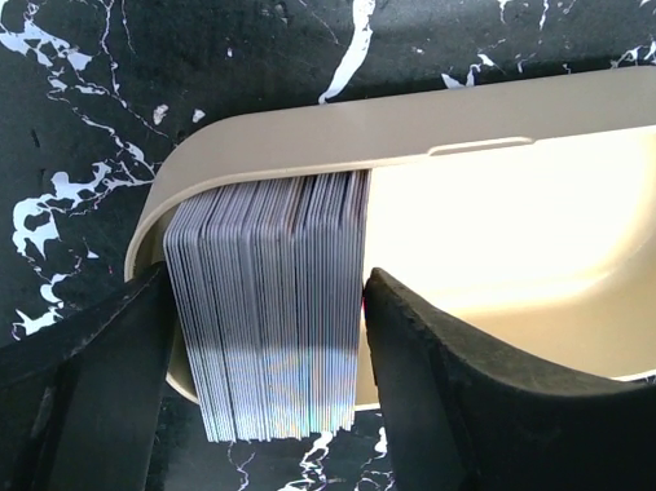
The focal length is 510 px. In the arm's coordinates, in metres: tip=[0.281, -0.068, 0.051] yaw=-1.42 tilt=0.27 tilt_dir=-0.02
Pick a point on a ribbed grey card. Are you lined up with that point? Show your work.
Ribbed grey card: pixel (263, 255)
Where the gripper would land: (269, 272)
Error right in the image ≈ -0.002 m
Error up in the image ≈ 0.025 m
Image right, in the arm's axes = (cos(yaw), sin(yaw)) = (cos(-1.42), sin(-1.42)) = (0.150, -0.989)
Image up, in the arm's axes = (-sin(yaw), cos(yaw)) = (0.989, 0.150)
Move = error right × image right + error up × image up = -0.002 × (0.150, -0.989) + 0.025 × (0.989, 0.150) = (0.024, 0.006) m
New position = tip + move = (0.281, -0.068) + (0.024, 0.006) = (0.305, -0.062) m
Length of the move = √(0.024² + 0.006²) = 0.025 m
Lined up (within 0.02 m)? 0.025 ≥ 0.02, so no
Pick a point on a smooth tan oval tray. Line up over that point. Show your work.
Smooth tan oval tray: pixel (533, 204)
Where the gripper would land: (269, 272)
Error right in the image ≈ 0.092 m
Error up in the image ≈ 0.001 m
Image right, in the arm's axes = (cos(yaw), sin(yaw)) = (cos(-1.42), sin(-1.42)) = (0.150, -0.989)
Image up, in the arm's axes = (-sin(yaw), cos(yaw)) = (0.989, 0.150)
Move = error right × image right + error up × image up = 0.092 × (0.150, -0.989) + 0.001 × (0.989, 0.150) = (0.015, -0.091) m
New position = tip + move = (0.281, -0.068) + (0.015, -0.091) = (0.296, -0.159) m
Length of the move = √(0.015² + (-0.091)²) = 0.092 m
Lined up before moving (within 0.02 m)? 0.092 ≥ 0.02, so no
